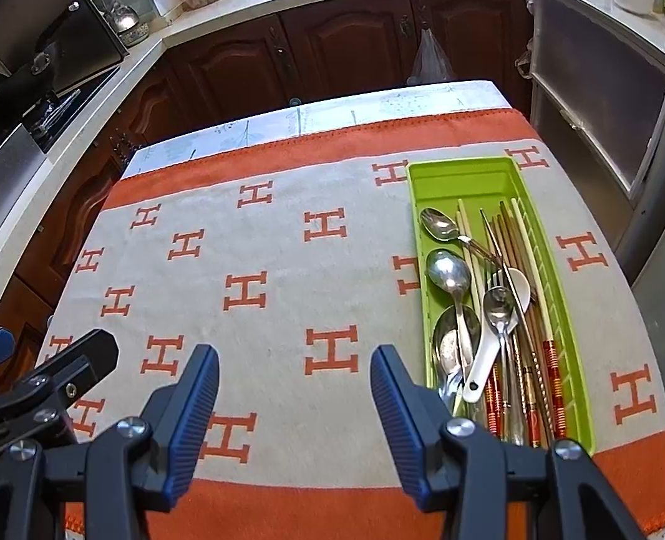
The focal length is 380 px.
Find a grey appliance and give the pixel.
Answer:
[604, 87]

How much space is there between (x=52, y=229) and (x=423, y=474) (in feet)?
2.19

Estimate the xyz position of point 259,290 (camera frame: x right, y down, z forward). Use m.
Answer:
(-0.073, 0.021, 0.380)

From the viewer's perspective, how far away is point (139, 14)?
918 millimetres

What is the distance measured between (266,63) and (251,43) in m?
0.08

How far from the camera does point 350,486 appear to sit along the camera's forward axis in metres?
0.25

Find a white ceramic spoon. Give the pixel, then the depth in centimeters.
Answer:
(485, 355), 27.1 centimeters

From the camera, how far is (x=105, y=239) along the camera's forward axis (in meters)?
0.49

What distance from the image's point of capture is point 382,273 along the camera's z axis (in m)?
0.36

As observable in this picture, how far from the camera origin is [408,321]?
0.33 metres

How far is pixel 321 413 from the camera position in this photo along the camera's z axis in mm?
292

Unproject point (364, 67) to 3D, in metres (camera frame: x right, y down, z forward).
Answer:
(0.106, -0.589, 1.002)

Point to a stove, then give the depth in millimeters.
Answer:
(48, 106), 697 millimeters

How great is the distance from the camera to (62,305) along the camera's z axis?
0.43 metres

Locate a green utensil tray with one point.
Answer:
[456,179]

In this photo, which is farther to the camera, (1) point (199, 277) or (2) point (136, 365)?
(1) point (199, 277)

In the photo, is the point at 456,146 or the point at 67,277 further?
the point at 67,277

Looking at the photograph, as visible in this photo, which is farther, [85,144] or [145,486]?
[85,144]

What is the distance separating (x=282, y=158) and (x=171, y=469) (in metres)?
0.48

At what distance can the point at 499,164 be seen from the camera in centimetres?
36.6

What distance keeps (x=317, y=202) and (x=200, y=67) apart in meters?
0.83
